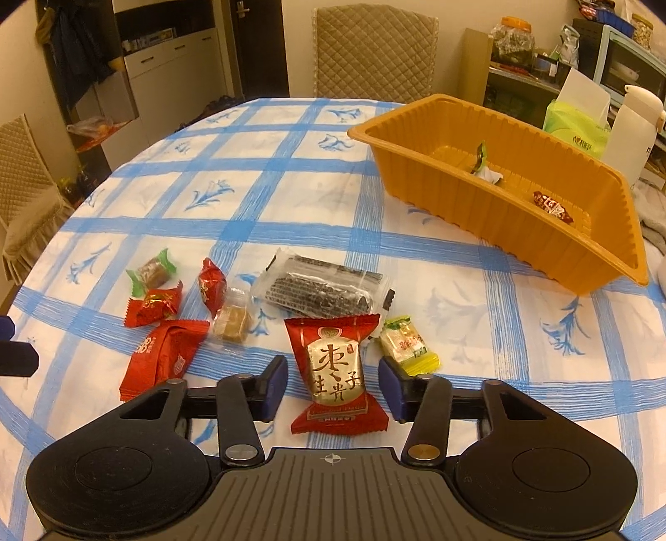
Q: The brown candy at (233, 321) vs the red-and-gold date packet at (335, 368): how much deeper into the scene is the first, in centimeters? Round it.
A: 4 cm.
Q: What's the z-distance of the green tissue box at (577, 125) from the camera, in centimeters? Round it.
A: 33 cm.
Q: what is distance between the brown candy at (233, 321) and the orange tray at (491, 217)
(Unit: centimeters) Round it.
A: 21 cm.
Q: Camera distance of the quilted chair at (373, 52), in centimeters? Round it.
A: 84 cm.
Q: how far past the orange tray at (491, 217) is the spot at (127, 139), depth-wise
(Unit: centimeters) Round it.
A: 139 cm.
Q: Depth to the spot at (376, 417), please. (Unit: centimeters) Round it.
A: 15 cm.
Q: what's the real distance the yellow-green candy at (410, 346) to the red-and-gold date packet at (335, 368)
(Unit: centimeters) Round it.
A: 5 cm.
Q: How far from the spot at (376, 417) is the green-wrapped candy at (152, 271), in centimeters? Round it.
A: 20 cm.
